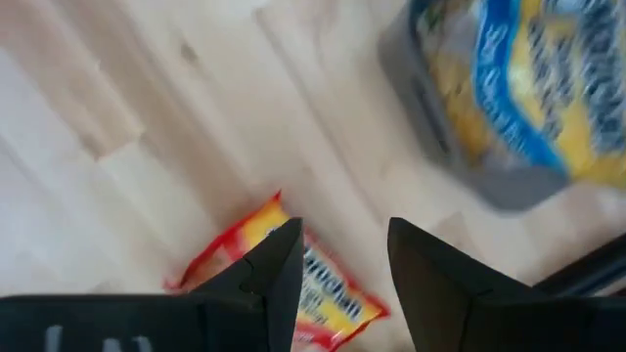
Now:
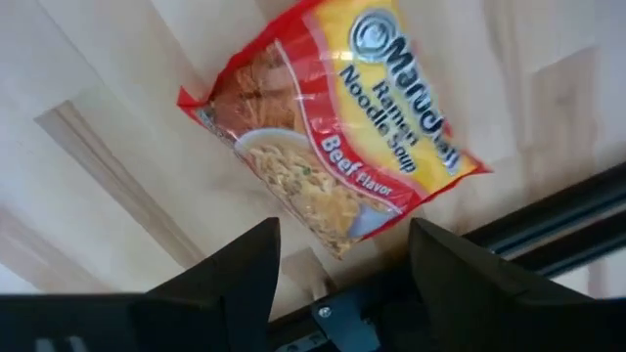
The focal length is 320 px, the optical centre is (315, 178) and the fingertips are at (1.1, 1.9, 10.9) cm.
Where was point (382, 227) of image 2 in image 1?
out of view
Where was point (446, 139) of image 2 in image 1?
[348, 294]
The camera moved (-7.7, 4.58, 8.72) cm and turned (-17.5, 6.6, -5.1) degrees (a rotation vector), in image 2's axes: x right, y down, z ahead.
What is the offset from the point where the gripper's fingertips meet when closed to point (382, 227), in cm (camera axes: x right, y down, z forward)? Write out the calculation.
In image 1: out of view, so can't triangulate
Estimated depth: about 19.7 cm
Right of the camera = (x - centre x) * depth / focal length = (382 - 315) * 19.7 / 320 = 4.1 cm
Down from the camera = (y - centre y) * depth / focal length = (227 - 178) * 19.7 / 320 = 3.0 cm
From the fingertips = (right, down, depth) - fingertips = (4.1, 3.0, 19.7) - (1.1, 1.9, 10.9) = (3.0, 1.1, 8.8) cm
Would the fingertips close on that exact spot? no
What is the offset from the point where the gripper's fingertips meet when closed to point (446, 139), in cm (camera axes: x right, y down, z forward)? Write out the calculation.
In image 1: (348, 294)
Lens distortion: small
With the camera's turn undone = (348, 294) rotated by (17.5, -6.6, 5.1) degrees = (304, 192)
Parallax in x = 304 - 446 = -142 px
Pixels from centre = 304 - 315 = -11 px
Depth = (focal length * move right - pixels from centre * move ahead) / parallax = (320 * (-7.7) - (-11) * 8.72) / (-142) = (-2464 - (-95.92)) / (-142) = -2368.08 / (-142) = 16.7 cm
Right of the camera = (x - centre x) * depth / focal length = (446 - 315) * 16.7 / 320 = 6.8 cm
Down from the camera = (y - centre y) * depth / focal length = (139 - 178) * 16.7 / 320 = -2.0 cm
From the fingertips = (right, down, depth) - fingertips = (6.8, -2.0, 16.7) - (1.1, 1.9, 10.9) = (5.7, -3.9, 5.8) cm
Would the fingertips close on that exact spot? no
